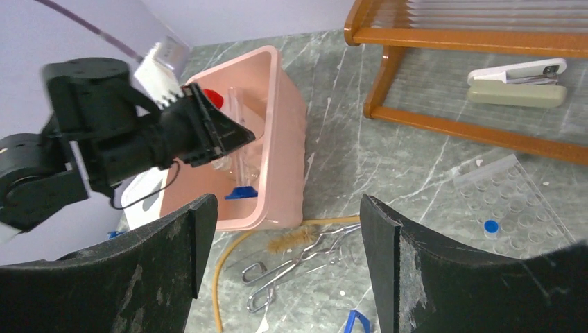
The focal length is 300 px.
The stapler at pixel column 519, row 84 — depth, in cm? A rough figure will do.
38

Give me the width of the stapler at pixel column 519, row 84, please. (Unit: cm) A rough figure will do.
5

